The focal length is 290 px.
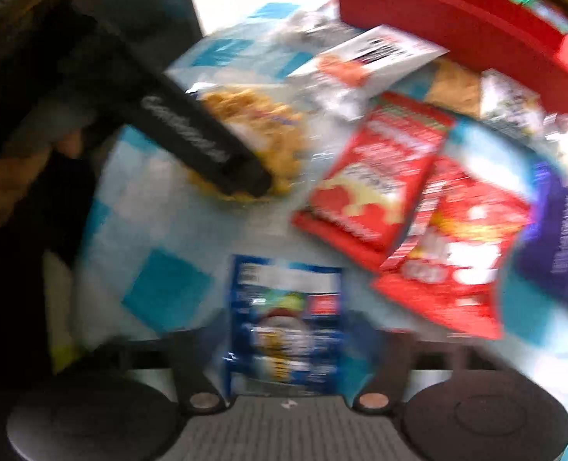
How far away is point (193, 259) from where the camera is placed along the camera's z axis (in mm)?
182

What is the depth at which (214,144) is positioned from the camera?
11.4cm

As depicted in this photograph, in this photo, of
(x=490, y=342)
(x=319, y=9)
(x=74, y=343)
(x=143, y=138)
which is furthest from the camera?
(x=319, y=9)

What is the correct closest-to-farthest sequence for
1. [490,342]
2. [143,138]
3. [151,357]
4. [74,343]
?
[151,357] < [490,342] < [74,343] < [143,138]

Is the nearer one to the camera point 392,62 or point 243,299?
point 243,299

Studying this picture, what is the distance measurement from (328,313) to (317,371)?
27 millimetres

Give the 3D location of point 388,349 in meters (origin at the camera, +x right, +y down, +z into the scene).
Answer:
(0.032, 0.036, 0.079)

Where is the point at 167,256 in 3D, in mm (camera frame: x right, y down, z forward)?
(-81, 17, 187)

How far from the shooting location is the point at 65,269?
187mm

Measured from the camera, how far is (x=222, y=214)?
0.616 ft

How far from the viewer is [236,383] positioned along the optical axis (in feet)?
0.401

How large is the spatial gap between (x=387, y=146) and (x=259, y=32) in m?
0.212

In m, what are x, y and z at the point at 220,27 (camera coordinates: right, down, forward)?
(-0.082, -0.265, 0.299)

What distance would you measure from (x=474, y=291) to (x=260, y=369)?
118 millimetres

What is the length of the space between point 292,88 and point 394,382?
222 mm

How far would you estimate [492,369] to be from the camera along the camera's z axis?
0.200ft

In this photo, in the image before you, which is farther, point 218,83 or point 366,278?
point 218,83

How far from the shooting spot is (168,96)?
0.307 ft

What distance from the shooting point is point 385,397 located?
0.054 metres

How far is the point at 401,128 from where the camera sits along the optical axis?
7.04 inches

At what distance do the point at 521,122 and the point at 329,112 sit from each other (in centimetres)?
15.7
